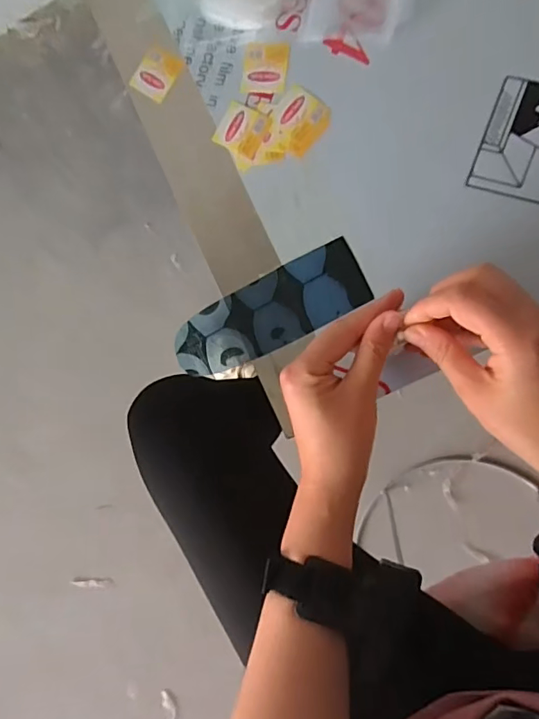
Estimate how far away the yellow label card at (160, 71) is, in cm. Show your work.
Endpoints: (171, 51), (144, 96)
Actual size ≈ 4.8 cm
Size in the image = sqrt((171 - 144)^2 + (96 - 51)^2) = 52 px
Focal length ≈ 500 px
Distance from the camera = focal length * actual size / size in the image = 500 * 4.8 / 52 = 46.2 cm
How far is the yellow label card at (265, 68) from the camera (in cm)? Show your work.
Endpoints: (265, 43), (265, 92)
Actual size ≈ 4.3 cm
Size in the image = 92 - 43 = 49 px
Distance from the camera = focal length * actual size / size in the image = 500 * 4.3 / 49 = 43.9 cm
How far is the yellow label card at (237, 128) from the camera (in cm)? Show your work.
Endpoints: (256, 110), (232, 156)
Actual size ≈ 4.6 cm
Size in the image = sqrt((256 - 232)^2 + (156 - 110)^2) = 52 px
Distance from the camera = focal length * actual size / size in the image = 500 * 4.6 / 52 = 44.2 cm
